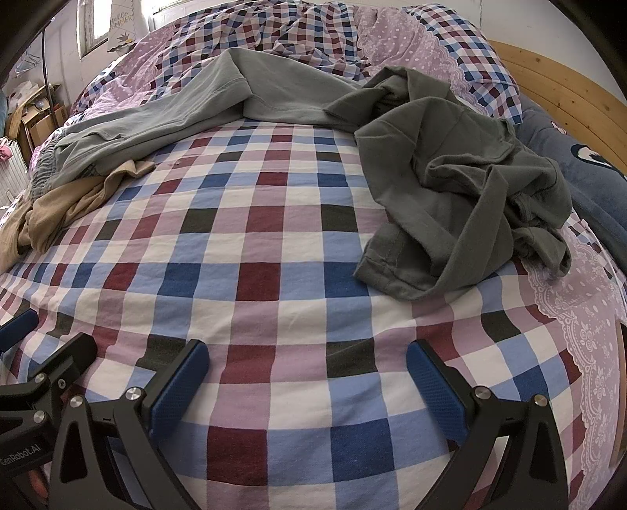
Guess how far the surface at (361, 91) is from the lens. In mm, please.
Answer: 213 millimeters
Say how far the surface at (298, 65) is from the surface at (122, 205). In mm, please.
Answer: 358 millimeters
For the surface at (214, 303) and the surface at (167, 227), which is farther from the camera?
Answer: the surface at (167, 227)
